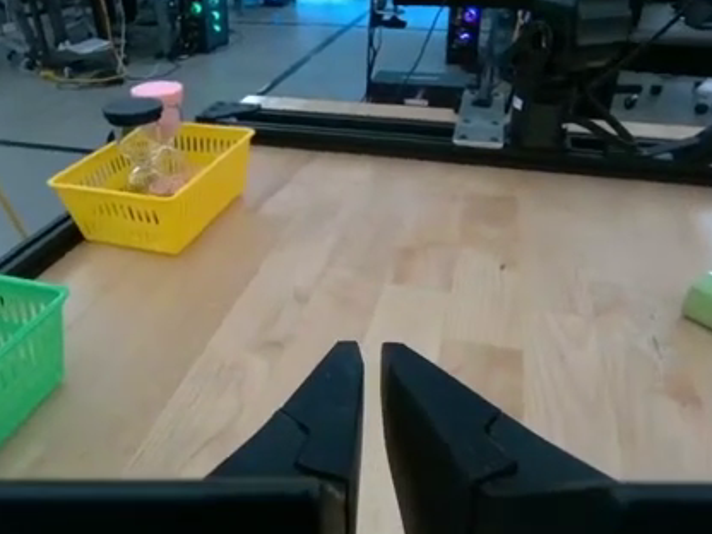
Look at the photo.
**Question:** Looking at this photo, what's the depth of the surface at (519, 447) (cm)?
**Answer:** Looks like 6.7 cm.

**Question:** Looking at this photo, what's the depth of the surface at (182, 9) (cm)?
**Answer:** Looks like 399.7 cm.

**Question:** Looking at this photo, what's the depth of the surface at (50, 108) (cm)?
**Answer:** Looks like 317.5 cm.

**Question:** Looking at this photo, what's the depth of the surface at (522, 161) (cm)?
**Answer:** Looks like 56.1 cm.

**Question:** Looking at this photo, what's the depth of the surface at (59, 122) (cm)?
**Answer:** Looks like 298.3 cm.

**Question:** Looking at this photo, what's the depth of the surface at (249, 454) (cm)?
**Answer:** Looks like 6.3 cm.

